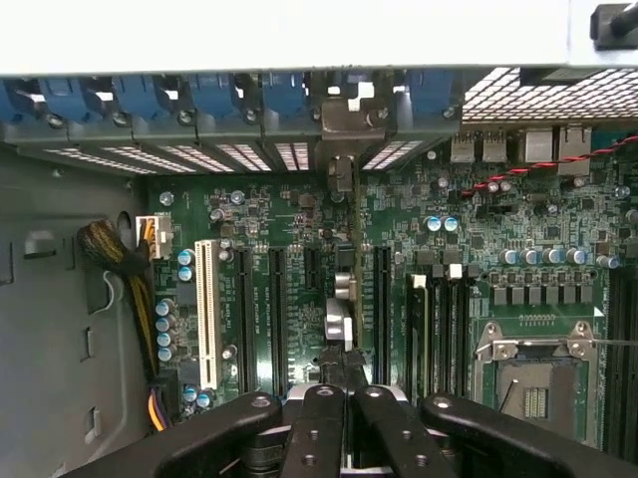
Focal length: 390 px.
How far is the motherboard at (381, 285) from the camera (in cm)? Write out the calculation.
Actual size ≈ 27.5 cm
Endpoints: (154, 275), (610, 296)
Size in pixels = √((610 − 154)² + (296 − 275)²) = 456 px
Depth = focal length × actual size ÷ size in pixels = 390 × 27.5 ÷ 456 = 23.5 cm
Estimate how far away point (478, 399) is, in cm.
23.8
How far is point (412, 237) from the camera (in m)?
0.232
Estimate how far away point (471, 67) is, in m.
0.082
